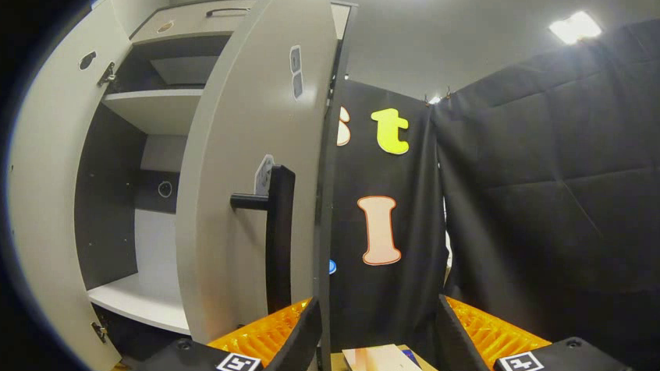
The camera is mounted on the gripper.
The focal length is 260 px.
Seen from the camera, which is farther off, point (533, 227) or point (434, 360)? Reply in plain English. Point (434, 360) is deeper.
